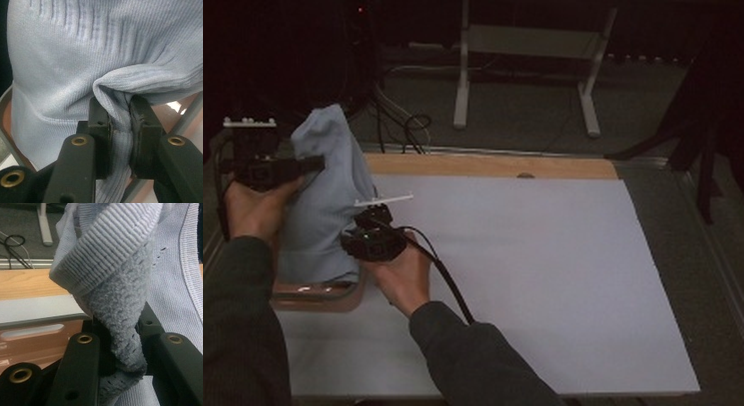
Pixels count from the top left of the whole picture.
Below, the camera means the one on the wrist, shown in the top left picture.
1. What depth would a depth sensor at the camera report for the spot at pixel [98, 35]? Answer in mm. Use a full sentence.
Measured from the camera, the spot at pixel [98, 35] is 94 mm away.
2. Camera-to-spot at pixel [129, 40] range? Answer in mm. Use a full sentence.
The distance from the camera to the spot at pixel [129, 40] is 93 mm.
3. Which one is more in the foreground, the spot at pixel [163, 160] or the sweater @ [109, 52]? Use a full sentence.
For the spot at pixel [163, 160] versus the sweater @ [109, 52], closer to the camera is the spot at pixel [163, 160].
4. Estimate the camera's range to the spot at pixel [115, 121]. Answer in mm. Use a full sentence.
The distance between the lens and the spot at pixel [115, 121] is 90 mm.
